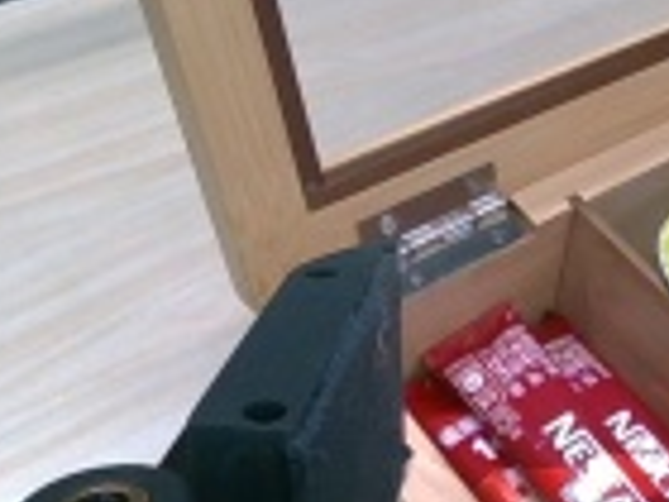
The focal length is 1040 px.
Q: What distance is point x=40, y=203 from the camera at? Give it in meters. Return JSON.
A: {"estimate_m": 0.360}
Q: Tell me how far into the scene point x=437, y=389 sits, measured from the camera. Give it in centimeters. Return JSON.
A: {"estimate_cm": 25.1}
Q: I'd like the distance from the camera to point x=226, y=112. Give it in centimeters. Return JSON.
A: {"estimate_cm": 21.4}
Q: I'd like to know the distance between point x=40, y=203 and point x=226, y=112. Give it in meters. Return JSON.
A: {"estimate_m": 0.163}
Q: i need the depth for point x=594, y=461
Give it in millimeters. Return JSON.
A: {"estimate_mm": 220}
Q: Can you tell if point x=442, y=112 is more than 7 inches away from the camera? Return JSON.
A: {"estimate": true}
